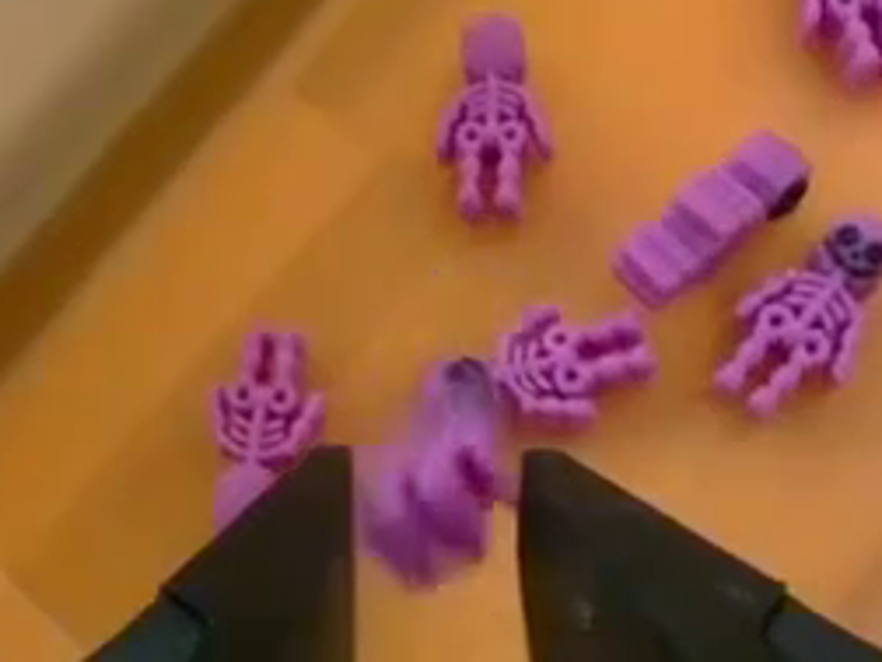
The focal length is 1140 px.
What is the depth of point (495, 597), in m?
0.171
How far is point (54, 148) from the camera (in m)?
0.186
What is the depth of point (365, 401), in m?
0.184
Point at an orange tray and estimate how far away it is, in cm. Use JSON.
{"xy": [103, 173], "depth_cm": 19.7}
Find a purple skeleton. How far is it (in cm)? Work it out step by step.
Position in the image: (803, 309)
Opposite edges: (764, 416), (844, 218)
Apparent span = √((844 − 764)² + (416 − 218)²) = 214 px
Physical span ≈ 3.2 cm
Distance from the camera = focal length × physical span / apparent span = 1140 × 3.2 / 214 = 17.0 cm
